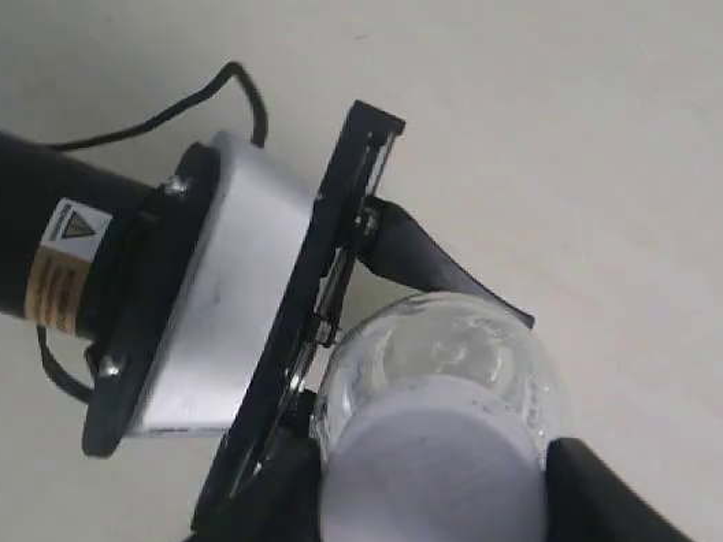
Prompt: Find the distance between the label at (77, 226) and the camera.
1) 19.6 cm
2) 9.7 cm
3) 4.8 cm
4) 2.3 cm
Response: 1)

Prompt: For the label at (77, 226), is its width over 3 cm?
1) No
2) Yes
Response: 1)

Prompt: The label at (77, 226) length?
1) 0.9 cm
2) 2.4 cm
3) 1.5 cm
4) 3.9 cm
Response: 4)

